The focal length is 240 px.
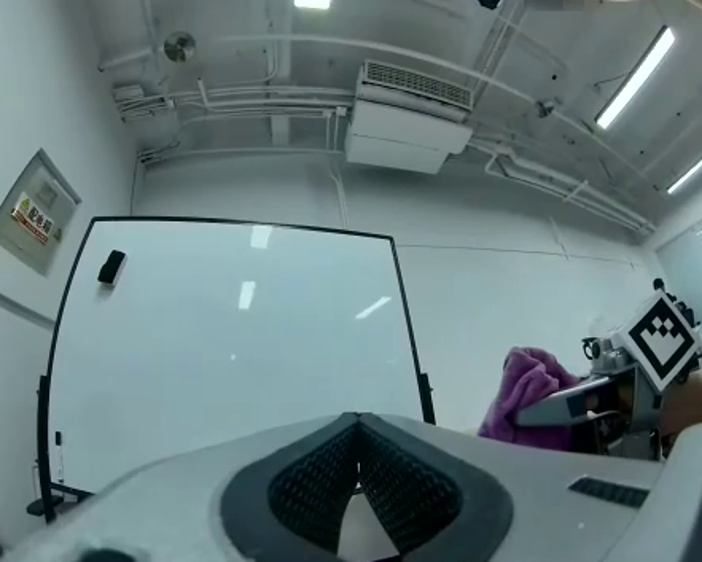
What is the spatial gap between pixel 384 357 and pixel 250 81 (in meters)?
2.128

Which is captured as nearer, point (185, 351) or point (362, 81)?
point (185, 351)

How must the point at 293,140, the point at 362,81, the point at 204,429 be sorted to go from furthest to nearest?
the point at 293,140 → the point at 362,81 → the point at 204,429

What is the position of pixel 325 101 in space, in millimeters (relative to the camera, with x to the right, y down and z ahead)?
(-199, -1438, 1681)

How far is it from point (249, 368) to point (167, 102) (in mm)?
2092

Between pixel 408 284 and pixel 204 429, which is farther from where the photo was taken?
pixel 408 284

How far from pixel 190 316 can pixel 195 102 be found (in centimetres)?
183.6

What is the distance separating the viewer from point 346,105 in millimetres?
1733

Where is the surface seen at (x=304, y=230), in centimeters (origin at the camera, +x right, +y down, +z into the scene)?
(-17.7, -19.7, 90.9)

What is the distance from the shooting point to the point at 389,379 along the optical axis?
0.741 meters

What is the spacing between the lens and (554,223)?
2510 mm

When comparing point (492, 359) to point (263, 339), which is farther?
point (492, 359)

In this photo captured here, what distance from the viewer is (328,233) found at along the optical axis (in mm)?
939

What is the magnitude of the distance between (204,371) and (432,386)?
1382 mm

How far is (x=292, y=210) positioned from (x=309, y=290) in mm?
1229

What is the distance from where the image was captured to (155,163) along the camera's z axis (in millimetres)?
1775

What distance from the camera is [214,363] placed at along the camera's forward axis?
0.602 metres

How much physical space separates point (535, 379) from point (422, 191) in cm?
229.7

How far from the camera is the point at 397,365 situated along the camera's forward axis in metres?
0.773

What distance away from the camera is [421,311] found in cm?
168.7

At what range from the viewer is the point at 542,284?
2027 millimetres

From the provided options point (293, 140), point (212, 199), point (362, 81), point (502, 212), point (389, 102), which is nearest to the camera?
point (362, 81)

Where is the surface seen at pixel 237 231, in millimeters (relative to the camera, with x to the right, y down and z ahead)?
(-404, -180, 813)
